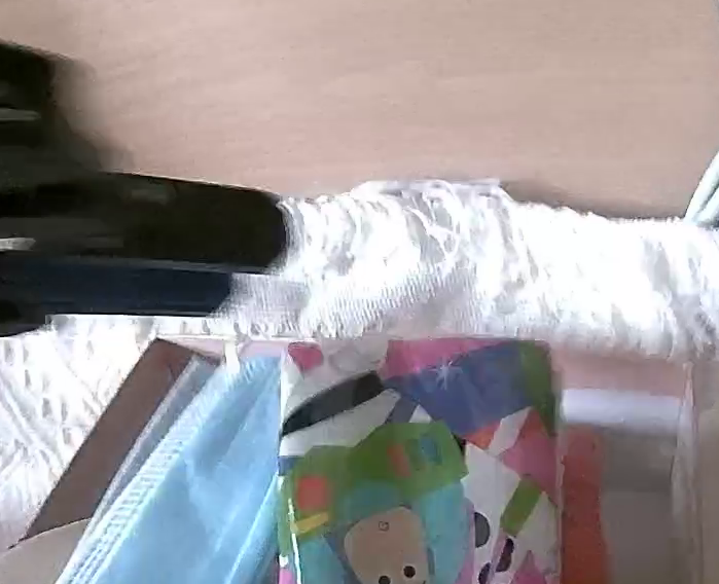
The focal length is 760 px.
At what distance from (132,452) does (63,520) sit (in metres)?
0.038

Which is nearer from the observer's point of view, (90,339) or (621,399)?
(621,399)

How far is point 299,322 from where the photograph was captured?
31.7 centimetres

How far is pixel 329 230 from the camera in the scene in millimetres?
320

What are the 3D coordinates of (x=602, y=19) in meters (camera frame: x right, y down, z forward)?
(0.085, -0.104, 0.259)

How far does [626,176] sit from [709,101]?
46 millimetres

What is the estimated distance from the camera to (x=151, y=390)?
0.868ft

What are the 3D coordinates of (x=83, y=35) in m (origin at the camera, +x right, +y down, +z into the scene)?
(-0.119, -0.115, 0.305)

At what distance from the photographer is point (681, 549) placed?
0.675 feet

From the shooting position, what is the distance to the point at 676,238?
0.870 ft

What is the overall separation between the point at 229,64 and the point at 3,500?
212 millimetres

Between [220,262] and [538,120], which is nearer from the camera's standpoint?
[220,262]

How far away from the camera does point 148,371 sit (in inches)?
10.47

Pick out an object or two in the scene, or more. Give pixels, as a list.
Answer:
- clear pink-rimmed box (631,402)
- white lace cloth (611,270)
- pink Kleenex tissue pack (419,546)

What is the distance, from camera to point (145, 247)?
5.17 inches

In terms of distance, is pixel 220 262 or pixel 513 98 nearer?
pixel 220 262

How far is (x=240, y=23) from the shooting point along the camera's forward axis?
0.958 ft

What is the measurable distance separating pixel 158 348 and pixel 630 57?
202 millimetres
